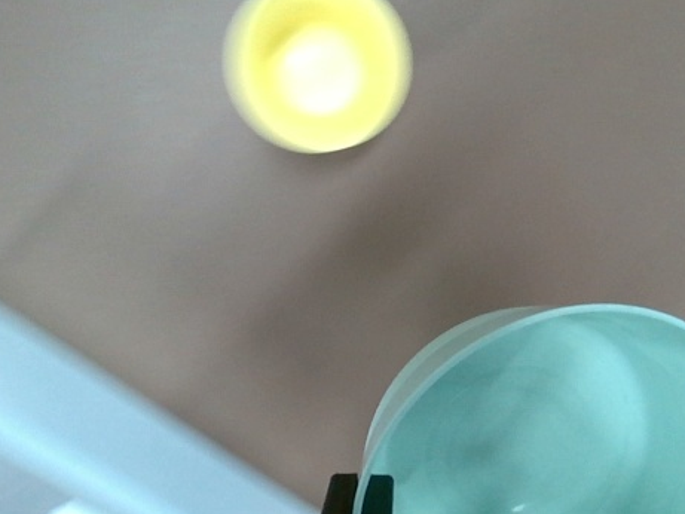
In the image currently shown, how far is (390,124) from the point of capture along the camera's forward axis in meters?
0.356

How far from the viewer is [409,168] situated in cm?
36.5

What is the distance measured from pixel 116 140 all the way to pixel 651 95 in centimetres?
33.2

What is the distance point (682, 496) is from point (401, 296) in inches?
9.14

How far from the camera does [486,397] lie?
19.5cm

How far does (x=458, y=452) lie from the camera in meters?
0.197

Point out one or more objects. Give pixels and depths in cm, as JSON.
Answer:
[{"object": "mint-green bowl", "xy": [586, 462], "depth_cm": 19.8}]

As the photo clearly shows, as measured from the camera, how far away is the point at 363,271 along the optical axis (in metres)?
0.383

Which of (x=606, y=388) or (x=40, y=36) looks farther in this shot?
(x=40, y=36)

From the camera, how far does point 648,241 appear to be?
1.281 feet

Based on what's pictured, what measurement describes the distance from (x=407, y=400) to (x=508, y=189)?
0.862 ft

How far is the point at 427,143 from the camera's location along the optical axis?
36.1 centimetres

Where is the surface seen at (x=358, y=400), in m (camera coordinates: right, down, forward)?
(0.012, 0.104, 0.412)

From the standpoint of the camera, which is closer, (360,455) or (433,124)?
(433,124)

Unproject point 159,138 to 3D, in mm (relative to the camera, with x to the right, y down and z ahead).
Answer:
(-106, -68, 351)

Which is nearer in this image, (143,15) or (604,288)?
(143,15)

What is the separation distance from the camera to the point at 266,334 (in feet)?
1.287

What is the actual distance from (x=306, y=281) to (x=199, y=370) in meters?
0.096
